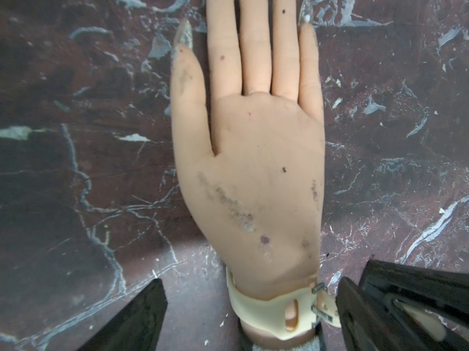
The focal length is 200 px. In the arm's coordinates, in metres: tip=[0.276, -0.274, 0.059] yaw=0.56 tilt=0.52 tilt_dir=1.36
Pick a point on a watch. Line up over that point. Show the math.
Watch: pixel (273, 310)
Going straight down, the gripper lands at: (249, 284)
Error right in the picture ≈ 0.012 m
Error up in the picture ≈ -0.015 m
Picture right, in the arm's axes = (cos(yaw), sin(yaw)) = (cos(0.56), sin(0.56)) = (0.847, 0.531)
Picture up, in the arm's axes = (-sin(yaw), cos(yaw)) = (-0.531, 0.847)
Move = error right × picture right + error up × picture up = 0.012 × (0.847, 0.531) + (-0.015) × (-0.531, 0.847) = (0.018, -0.006) m
New position = tip + move = (0.276, -0.274) + (0.018, -0.006) = (0.294, -0.280) m
Distance to move = √(0.018² + (-0.006)²) = 0.019 m
Lined up already (within 0.02 m)? 0.019 < 0.02, so yes
